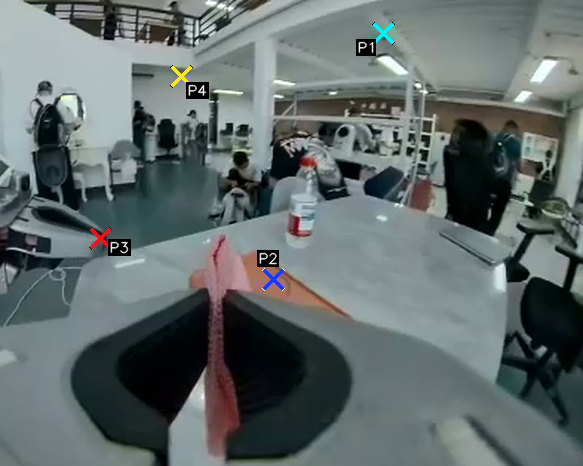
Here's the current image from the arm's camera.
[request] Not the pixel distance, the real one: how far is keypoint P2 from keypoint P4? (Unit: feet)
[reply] 17.8 ft
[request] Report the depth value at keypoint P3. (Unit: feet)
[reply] 0.6 ft
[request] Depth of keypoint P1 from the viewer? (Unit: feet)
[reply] 7.9 ft
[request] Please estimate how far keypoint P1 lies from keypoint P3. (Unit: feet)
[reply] 12.4 ft
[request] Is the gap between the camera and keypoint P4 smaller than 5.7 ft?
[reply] No
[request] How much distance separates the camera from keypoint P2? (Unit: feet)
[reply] 1.2 ft
